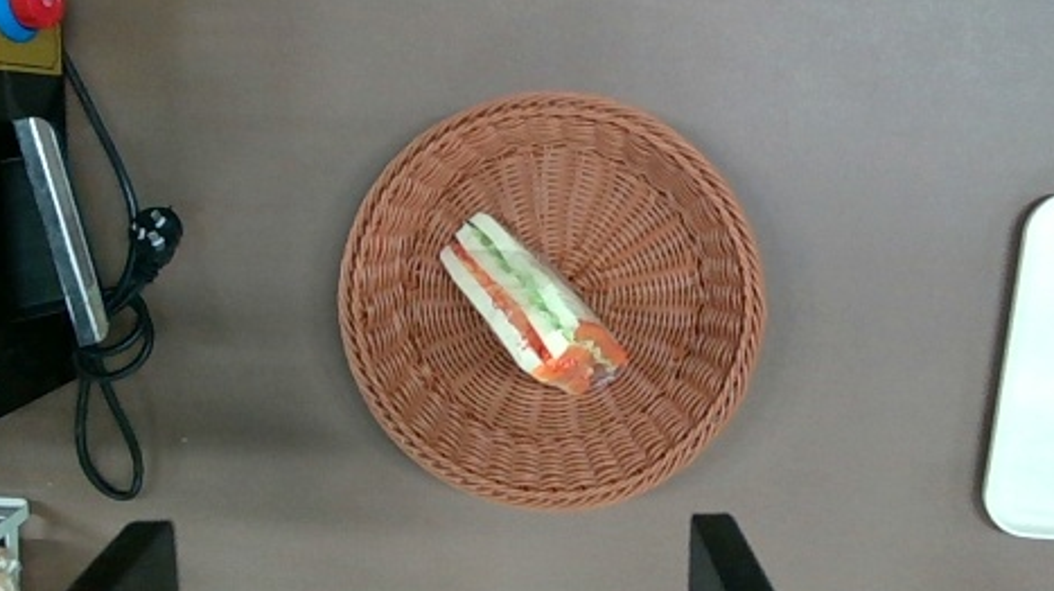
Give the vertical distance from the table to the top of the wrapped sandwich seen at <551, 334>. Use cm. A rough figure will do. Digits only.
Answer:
14
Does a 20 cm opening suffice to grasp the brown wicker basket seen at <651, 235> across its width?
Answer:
No.
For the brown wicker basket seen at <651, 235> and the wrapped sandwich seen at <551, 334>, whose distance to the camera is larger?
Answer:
brown wicker basket
